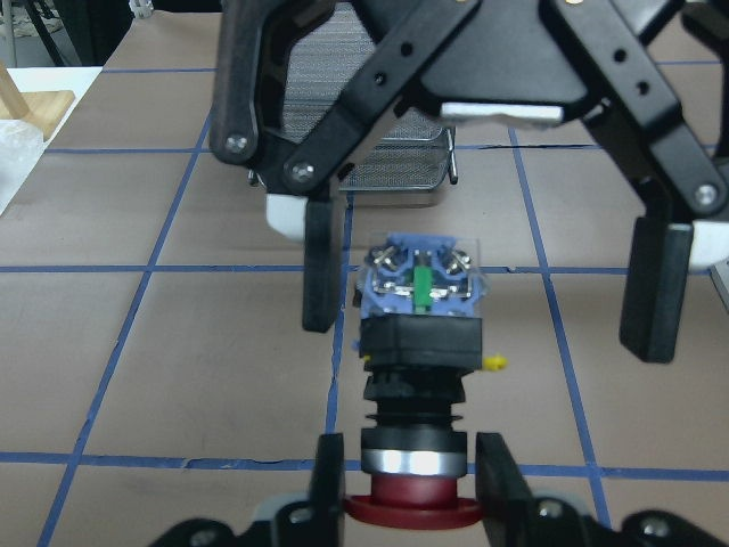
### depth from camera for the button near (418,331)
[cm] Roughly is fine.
The button near (418,331) sits about 14cm away.

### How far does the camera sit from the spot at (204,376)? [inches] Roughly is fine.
The spot at (204,376) sits about 22in away.

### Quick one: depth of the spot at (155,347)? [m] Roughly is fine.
Somewhere near 0.57m.

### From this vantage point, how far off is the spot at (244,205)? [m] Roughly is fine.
Around 0.72m.

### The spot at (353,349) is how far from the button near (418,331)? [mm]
Roughly 421mm.

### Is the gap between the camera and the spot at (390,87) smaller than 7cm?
nope

